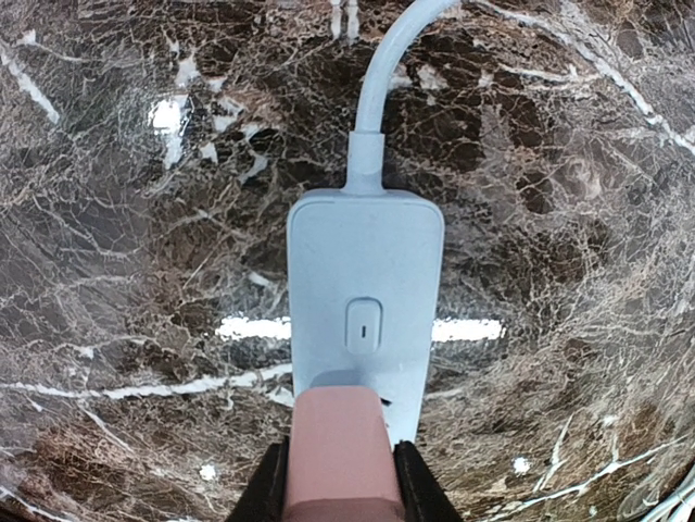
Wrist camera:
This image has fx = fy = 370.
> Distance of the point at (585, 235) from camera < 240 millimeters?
Yes.
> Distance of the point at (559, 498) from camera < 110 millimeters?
No.
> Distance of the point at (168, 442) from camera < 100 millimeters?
No.
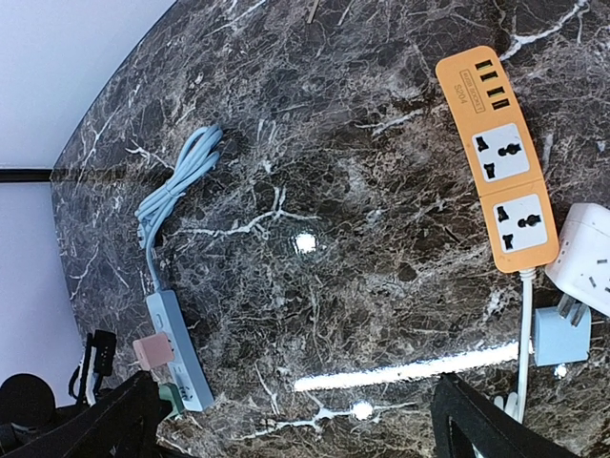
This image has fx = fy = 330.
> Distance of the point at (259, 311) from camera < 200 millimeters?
No.
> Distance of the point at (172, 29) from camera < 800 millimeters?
Yes.
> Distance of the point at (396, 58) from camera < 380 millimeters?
Yes.
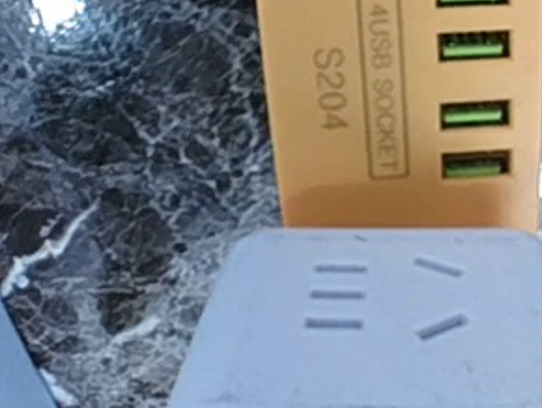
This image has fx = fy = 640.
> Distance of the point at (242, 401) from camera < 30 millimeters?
No.
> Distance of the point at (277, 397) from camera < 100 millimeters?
Yes.
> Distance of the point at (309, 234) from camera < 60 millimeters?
No.
